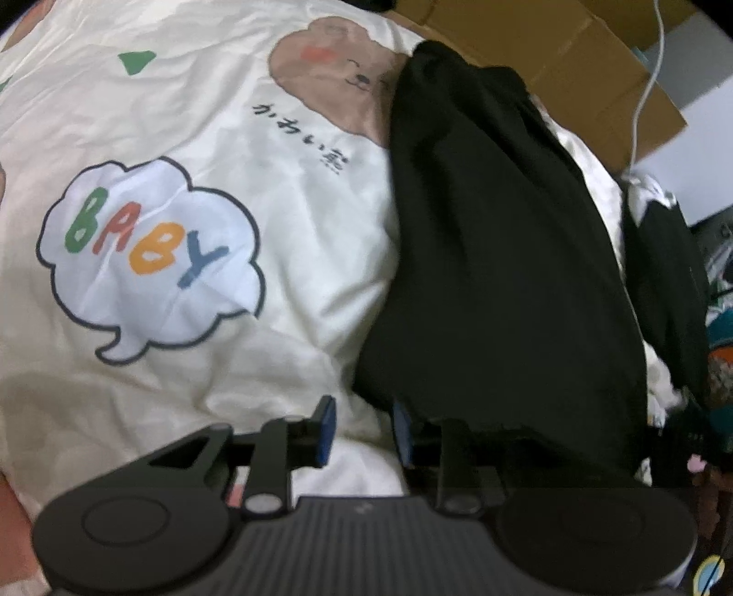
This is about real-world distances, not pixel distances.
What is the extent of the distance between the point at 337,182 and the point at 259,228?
0.07m

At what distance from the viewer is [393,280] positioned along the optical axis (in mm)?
215

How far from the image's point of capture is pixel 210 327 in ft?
0.57

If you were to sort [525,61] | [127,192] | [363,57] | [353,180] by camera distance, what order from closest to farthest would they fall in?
[127,192], [353,180], [363,57], [525,61]

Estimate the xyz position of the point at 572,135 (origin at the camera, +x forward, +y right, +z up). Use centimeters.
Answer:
(39.7, 32.4, 29.3)

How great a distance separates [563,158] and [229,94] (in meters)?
0.35

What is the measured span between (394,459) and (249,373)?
9.9 cm

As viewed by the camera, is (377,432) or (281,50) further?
(281,50)

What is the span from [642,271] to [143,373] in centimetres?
54.5

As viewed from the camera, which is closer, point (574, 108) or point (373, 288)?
point (373, 288)

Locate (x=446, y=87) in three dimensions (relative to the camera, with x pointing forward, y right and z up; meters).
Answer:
(0.262, 0.078, 0.225)

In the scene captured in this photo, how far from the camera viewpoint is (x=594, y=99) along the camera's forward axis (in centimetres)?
36.5

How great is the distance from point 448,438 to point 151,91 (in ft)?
1.05

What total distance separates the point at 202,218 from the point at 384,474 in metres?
0.19

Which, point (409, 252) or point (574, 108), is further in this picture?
point (574, 108)

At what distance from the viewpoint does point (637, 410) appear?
29.7 cm

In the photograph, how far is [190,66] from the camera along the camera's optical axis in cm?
21.0

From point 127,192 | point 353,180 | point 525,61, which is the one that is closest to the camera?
point 127,192

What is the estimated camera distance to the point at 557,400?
243 mm

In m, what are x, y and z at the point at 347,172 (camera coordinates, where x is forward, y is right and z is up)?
(0.239, -0.013, 0.114)

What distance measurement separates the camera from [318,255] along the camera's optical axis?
215 millimetres

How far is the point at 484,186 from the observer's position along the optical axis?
0.25 meters

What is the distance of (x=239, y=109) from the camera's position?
217mm
